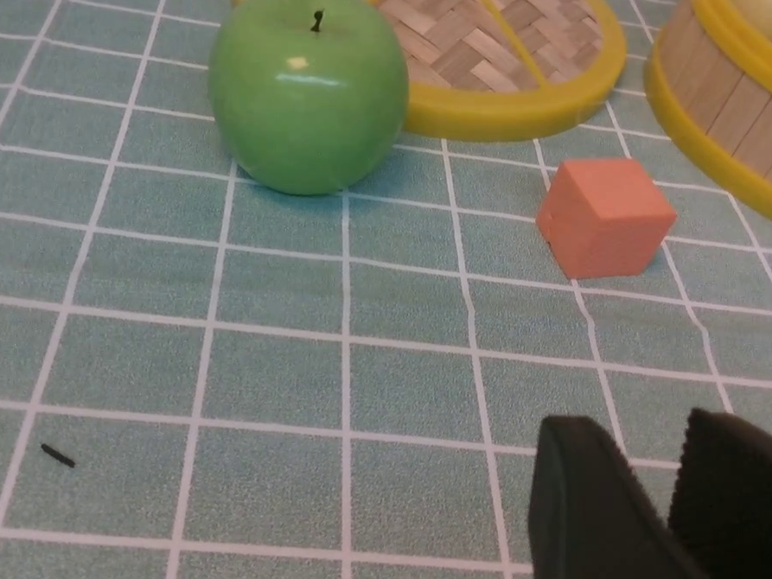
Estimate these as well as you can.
the orange block at [607, 214], width
Use mm. No need to be exact. Answer in JSON.
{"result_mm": 55}
Compute the depth of the orange block at [607, 214] in camera coordinates. Use mm. No need to be exact. Answer in JSON.
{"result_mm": 306}
